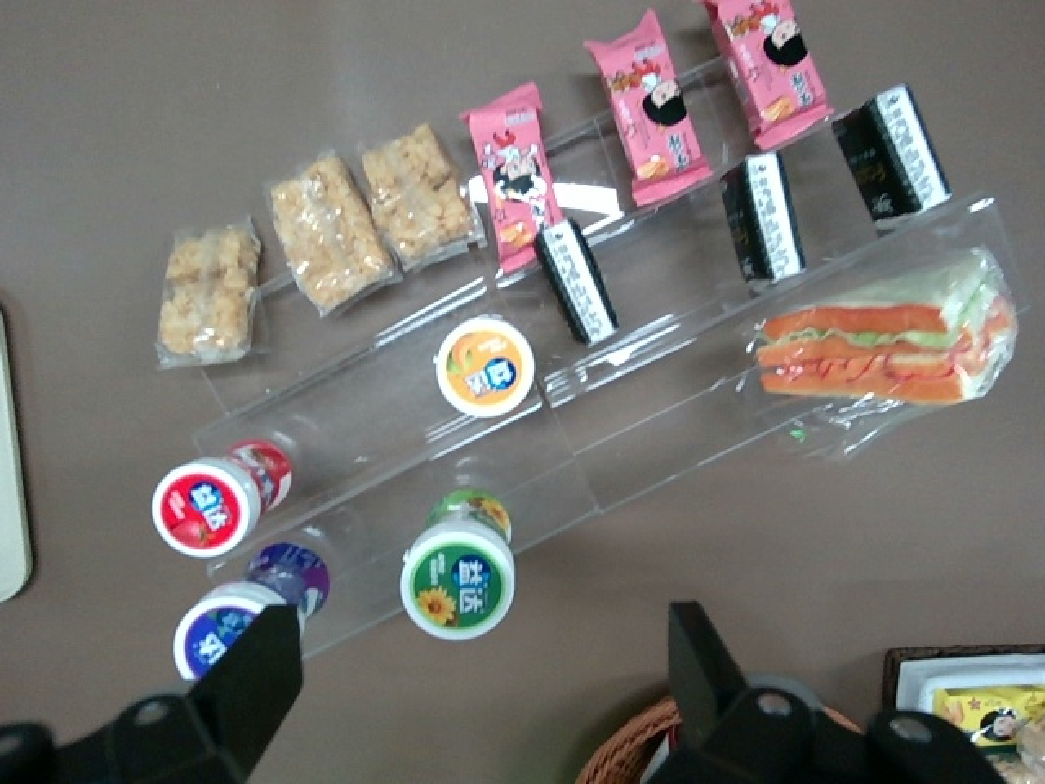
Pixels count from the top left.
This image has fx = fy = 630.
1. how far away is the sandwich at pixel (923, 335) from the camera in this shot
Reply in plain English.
In camera coordinates, the sandwich at pixel (923, 335) has a depth of 278 millimeters.
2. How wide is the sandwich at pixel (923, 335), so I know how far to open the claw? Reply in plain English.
The sandwich at pixel (923, 335) has a width of 61 millimeters.
